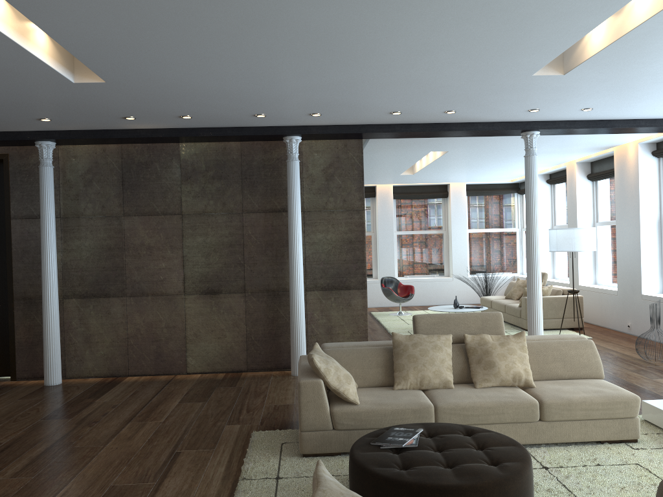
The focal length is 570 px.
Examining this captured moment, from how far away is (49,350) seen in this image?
268 inches

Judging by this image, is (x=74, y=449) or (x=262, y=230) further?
(x=262, y=230)

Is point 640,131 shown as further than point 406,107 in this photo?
Yes

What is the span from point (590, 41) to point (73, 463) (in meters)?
5.12

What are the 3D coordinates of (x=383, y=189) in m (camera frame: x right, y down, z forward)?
(1.28, -1.45, 14.09)

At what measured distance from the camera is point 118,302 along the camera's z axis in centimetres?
714

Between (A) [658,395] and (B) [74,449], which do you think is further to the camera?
(A) [658,395]

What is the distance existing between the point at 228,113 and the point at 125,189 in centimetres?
194

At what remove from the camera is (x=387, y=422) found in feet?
13.8

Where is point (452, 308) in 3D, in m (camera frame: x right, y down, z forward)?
(2.10, 1.04, 9.99)

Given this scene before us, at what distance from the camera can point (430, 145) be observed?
8500mm

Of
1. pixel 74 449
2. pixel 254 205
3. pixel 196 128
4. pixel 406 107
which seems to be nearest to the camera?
pixel 74 449

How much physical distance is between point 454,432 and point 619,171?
734cm

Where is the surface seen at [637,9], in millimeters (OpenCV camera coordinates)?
(2072, -1620, 3889)

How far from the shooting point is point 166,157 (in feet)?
23.5

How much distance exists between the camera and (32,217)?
7096 mm

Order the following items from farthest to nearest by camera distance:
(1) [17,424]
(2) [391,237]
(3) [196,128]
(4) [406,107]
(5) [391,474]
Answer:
(2) [391,237] > (3) [196,128] > (4) [406,107] > (1) [17,424] > (5) [391,474]

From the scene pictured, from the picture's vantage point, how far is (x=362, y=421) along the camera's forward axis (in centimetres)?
420

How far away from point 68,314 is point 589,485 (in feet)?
19.8

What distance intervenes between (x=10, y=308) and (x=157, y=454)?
3.84 meters

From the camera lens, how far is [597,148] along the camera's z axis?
9.21 meters

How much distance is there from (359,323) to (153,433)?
3083 mm

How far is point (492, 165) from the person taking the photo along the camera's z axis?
11006 mm
